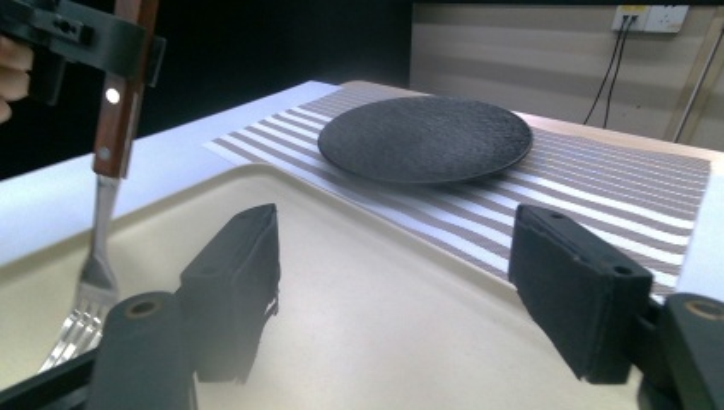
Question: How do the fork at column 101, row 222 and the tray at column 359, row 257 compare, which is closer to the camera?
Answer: The fork sits closer.

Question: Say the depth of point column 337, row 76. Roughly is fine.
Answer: About 109 cm from the camera.

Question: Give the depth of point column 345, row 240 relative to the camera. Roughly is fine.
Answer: It's 27 cm away.

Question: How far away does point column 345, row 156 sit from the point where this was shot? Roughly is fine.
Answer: About 36 cm.

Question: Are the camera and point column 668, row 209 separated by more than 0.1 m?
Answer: yes

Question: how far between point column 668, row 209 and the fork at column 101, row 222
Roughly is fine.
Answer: My estimate is 37 cm.

